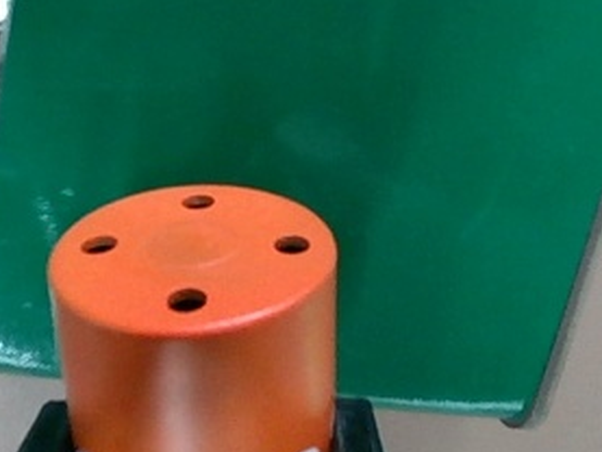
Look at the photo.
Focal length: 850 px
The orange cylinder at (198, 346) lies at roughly five inches from the camera.
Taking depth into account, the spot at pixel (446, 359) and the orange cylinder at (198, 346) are five inches apart.
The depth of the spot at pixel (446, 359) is nine inches.
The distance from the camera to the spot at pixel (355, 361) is nine inches.
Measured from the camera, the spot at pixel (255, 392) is five inches away.
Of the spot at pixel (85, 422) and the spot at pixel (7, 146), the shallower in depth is the spot at pixel (85, 422).
